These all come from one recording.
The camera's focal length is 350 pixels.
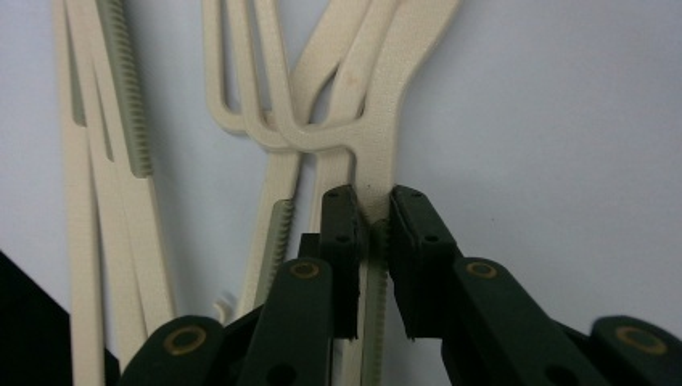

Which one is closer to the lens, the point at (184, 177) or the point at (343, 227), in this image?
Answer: The point at (343, 227).
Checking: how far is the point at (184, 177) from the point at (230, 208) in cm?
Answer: Approximately 2 centimeters.
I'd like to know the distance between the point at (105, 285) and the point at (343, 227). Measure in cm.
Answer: Approximately 11 centimeters.
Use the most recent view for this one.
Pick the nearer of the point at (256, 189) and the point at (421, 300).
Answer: The point at (421, 300).
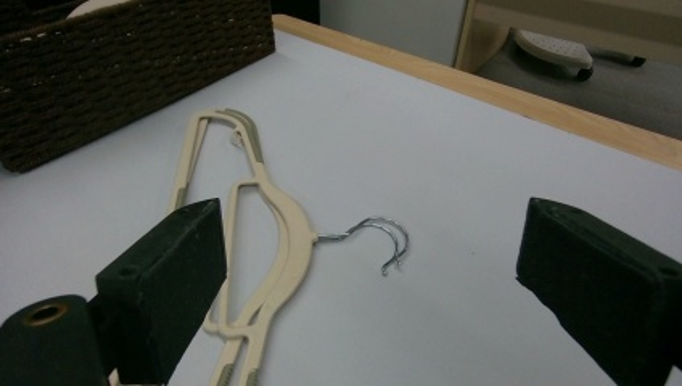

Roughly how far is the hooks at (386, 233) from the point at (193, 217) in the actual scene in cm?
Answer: Approximately 23 centimeters.
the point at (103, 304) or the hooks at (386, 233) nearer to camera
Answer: The point at (103, 304).
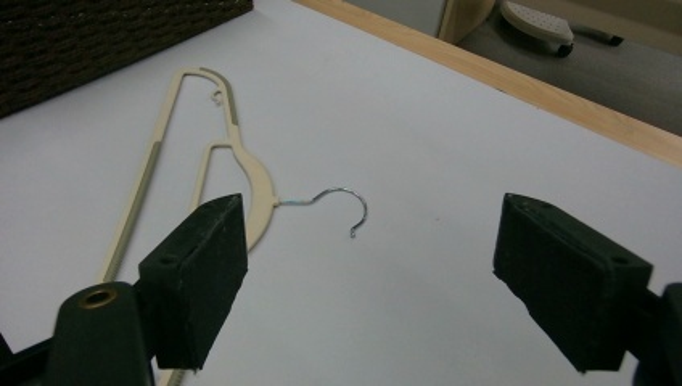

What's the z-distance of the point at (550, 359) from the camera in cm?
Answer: Approximately 23 centimeters.
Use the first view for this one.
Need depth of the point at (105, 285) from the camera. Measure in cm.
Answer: Approximately 13 centimeters.
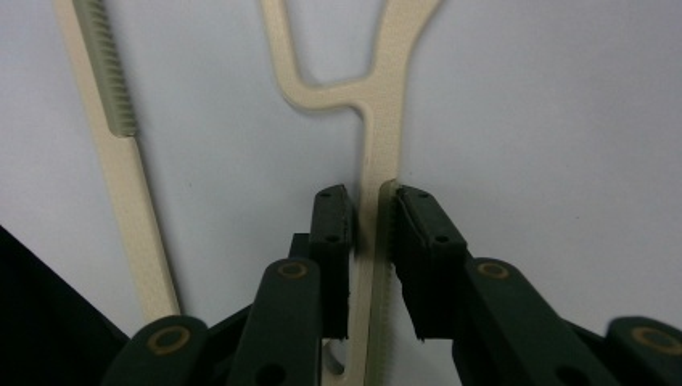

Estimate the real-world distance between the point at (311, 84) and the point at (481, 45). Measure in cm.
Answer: Approximately 5 centimeters.
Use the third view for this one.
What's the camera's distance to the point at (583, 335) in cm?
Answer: Approximately 7 centimeters.
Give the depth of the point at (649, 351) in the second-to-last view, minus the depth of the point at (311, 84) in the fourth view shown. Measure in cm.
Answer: -4 centimeters.
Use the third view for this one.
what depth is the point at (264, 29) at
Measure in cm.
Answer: Approximately 50 centimeters.
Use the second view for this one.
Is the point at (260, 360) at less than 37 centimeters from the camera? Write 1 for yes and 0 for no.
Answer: 1
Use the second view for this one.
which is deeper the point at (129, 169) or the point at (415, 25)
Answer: The point at (415, 25).
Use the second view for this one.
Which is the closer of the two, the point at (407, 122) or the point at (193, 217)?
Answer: The point at (193, 217).
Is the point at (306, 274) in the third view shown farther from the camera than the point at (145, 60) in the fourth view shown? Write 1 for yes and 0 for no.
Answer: 1
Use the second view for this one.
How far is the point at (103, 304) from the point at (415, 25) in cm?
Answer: Approximately 169 centimeters.
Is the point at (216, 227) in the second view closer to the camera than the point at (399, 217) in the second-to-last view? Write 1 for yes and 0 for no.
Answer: 1
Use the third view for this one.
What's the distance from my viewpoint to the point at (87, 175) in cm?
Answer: Approximately 32 centimeters.
